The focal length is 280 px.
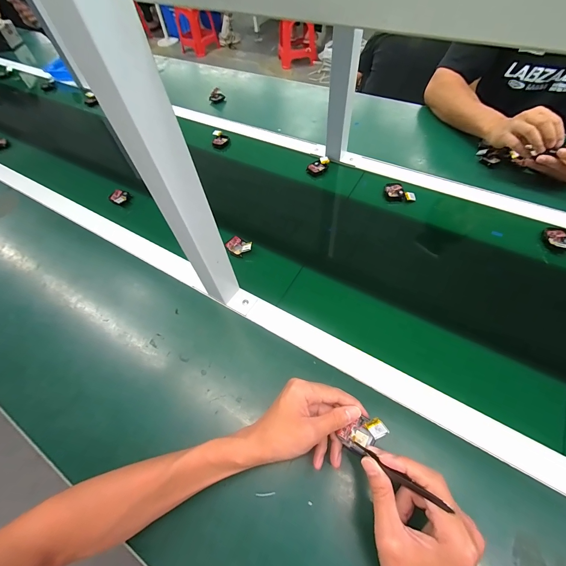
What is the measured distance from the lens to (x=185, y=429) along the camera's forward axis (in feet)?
1.231

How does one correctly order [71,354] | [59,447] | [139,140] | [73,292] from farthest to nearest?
[73,292] → [71,354] → [59,447] → [139,140]

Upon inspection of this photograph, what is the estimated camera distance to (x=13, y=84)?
110.5 cm

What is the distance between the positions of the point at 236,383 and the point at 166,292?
20.2cm

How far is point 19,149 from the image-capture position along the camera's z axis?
80.4 cm

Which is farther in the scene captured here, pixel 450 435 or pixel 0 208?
pixel 0 208

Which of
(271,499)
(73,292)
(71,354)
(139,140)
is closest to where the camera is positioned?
(139,140)

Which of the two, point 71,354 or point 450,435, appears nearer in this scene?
point 450,435

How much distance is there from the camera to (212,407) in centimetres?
38.5

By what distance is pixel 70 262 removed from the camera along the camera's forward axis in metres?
0.533

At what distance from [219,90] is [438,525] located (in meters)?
1.063

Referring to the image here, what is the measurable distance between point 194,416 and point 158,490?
0.308 ft

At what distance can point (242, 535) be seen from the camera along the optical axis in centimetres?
31.3

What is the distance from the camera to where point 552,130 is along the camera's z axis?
504 millimetres

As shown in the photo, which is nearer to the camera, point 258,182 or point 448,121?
point 258,182

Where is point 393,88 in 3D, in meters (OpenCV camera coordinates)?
(0.592, -1.041, 1.495)

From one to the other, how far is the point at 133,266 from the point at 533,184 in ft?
2.669

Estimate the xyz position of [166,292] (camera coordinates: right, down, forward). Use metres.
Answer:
(-0.201, 0.017, 0.483)

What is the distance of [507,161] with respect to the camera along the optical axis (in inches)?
23.94

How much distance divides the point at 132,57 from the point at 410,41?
5.662 feet

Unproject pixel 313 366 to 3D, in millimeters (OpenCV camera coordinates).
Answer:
(45, 123, 408)

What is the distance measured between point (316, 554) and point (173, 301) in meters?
0.388

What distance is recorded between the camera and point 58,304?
496 mm
